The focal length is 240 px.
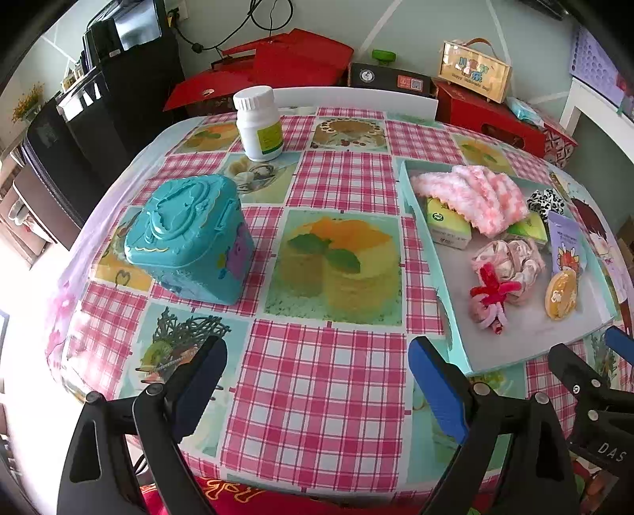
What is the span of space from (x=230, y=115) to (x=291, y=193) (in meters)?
0.311

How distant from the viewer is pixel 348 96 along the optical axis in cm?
40.1

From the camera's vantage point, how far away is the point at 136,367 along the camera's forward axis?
6.40 inches

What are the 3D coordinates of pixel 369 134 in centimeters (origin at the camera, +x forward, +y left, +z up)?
(32.8, -8.4, 21.4)

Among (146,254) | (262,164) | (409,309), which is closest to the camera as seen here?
(146,254)

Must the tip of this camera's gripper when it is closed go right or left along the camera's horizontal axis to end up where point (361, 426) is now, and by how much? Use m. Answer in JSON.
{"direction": "right", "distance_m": 0.030}

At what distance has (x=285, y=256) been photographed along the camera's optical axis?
21.6cm

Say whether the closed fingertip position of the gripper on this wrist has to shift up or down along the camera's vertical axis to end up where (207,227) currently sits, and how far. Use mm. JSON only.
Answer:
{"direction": "up", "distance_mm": 61}

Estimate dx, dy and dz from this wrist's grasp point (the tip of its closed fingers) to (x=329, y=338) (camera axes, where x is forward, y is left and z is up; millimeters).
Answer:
(45, -11, -14)

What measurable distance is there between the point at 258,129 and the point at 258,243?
15.0 cm

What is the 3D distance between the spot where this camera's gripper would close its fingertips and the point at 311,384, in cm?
5.0

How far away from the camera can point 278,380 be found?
15.9 centimetres

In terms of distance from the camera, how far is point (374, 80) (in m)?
0.368

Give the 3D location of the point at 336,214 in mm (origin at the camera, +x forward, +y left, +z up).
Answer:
(237, -20, 58)

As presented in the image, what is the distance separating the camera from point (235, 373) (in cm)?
16.2

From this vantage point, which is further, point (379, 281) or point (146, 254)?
point (379, 281)

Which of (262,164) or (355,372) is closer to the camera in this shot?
(355,372)

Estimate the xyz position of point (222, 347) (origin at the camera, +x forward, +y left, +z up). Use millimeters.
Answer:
(102, 43, -34)

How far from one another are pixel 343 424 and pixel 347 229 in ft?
0.546

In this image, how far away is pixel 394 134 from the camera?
1.080 ft

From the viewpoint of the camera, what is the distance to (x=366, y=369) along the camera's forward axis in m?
0.160

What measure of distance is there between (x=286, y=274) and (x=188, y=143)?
34.3cm

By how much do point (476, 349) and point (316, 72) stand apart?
0.535m

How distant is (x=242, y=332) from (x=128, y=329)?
127 millimetres

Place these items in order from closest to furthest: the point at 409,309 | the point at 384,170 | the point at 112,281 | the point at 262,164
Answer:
the point at 409,309
the point at 112,281
the point at 384,170
the point at 262,164

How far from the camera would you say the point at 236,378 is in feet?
0.523
